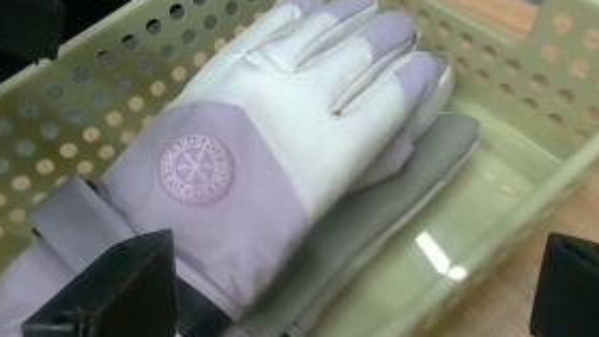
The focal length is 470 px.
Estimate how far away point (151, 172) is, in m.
0.19
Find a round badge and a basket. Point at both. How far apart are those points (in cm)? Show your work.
Round badge: pixel (196, 159), depth ~ 18.7 cm
Basket: pixel (557, 89), depth ~ 21.6 cm
Offset in the image plane ~ 16.5 cm
Depth offset = 21.6 - 18.7 = 2.9 cm
Distance = sqrt(offset in the image plane**2 + depth offset**2) = sqrt(16.5**2 + 2.9**2) = 16.8 cm
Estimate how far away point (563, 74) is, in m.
0.21
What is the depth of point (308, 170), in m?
0.18
